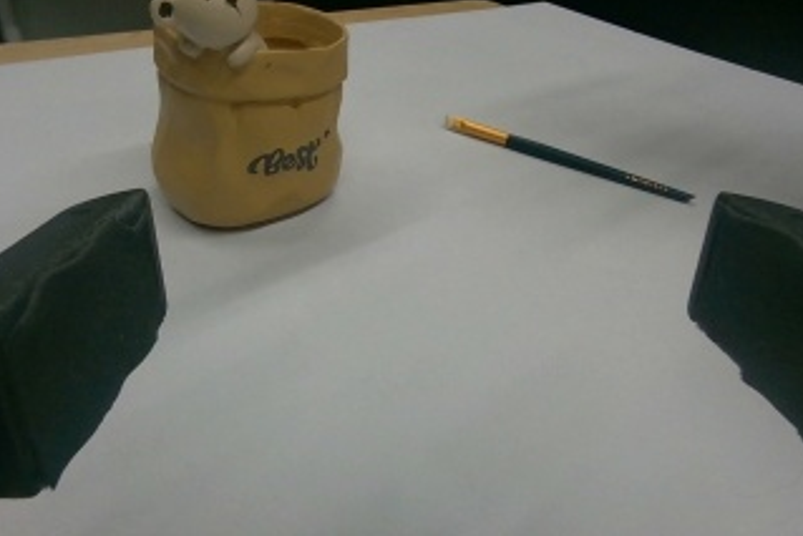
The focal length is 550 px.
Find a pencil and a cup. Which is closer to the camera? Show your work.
Pencil: pixel (570, 157), depth: about 32.6 cm
Cup: pixel (247, 122), depth: about 20.9 cm
Compare the depths: 20.9 < 32.6
Answer: cup
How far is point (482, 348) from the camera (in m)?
0.20
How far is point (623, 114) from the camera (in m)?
0.41
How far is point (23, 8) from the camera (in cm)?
143.6
